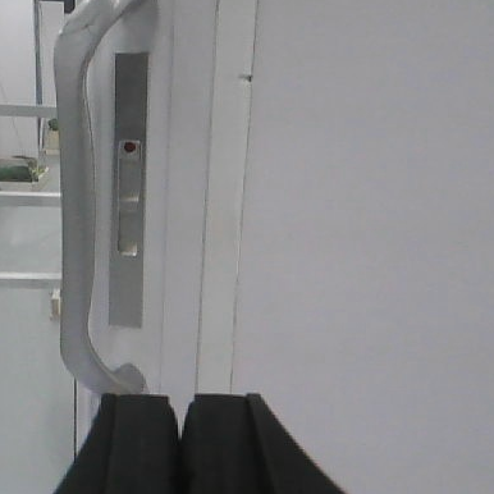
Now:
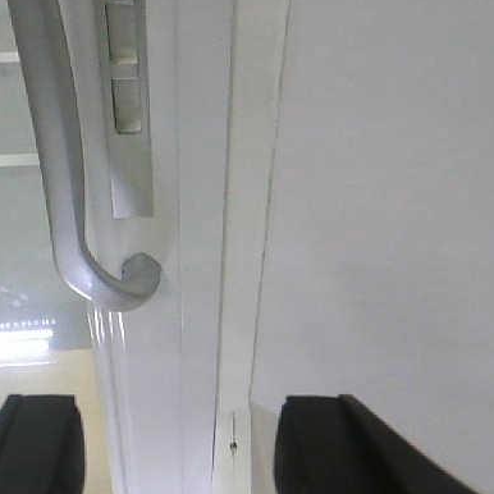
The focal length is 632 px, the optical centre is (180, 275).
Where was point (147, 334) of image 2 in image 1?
hidden
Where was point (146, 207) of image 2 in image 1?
[136, 320]
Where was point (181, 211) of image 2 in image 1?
[164, 327]
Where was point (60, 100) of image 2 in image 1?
[83, 213]
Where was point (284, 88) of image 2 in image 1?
[244, 231]
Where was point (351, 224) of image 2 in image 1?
[302, 349]
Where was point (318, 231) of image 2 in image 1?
[275, 353]
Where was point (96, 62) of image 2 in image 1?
[109, 198]
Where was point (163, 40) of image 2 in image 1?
[157, 189]
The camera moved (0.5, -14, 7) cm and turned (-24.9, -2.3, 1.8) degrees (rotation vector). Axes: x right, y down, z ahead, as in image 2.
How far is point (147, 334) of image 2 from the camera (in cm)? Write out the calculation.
In image 1: hidden, so can't triangulate
Depth ≈ 49.4 cm
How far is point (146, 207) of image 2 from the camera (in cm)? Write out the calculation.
In image 1: (136, 320)
Lens distortion: small
Corrected for the turn = (136, 320) rotated by (24.9, 2.3, -1.8) degrees = (157, 36)
Parallax in y = 36 - 207 = -171 px
Pixels from centre = 36 - 275 = -239 px
Depth = (focal length · move down - pixels from centre · move ahead) / parallax = (632 · (-14) - (-239) · 7) / (-171) = (-8848 - (-1673)) / (-171) = -7175 / (-171) = 42.0 cm
